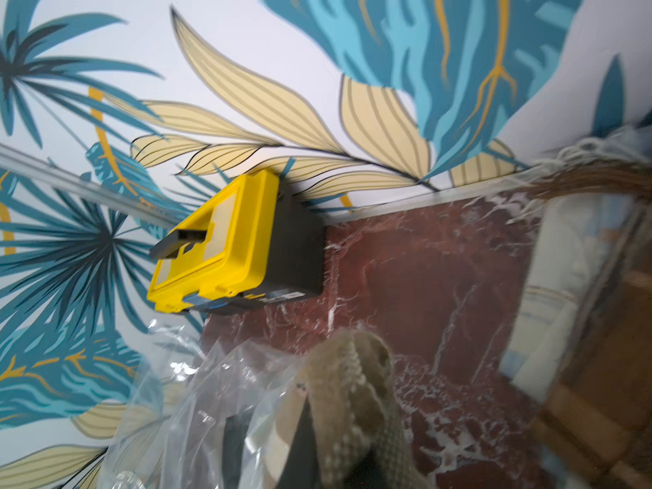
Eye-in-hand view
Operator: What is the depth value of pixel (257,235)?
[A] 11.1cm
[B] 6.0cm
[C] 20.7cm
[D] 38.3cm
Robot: D
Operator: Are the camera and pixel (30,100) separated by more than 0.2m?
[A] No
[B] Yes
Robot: B
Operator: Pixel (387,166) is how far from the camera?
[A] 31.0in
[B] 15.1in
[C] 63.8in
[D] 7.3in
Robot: B
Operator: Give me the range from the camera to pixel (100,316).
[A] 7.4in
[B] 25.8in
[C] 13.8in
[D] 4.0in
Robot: B
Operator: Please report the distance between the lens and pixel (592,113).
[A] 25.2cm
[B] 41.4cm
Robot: A
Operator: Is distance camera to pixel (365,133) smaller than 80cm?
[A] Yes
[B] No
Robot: A
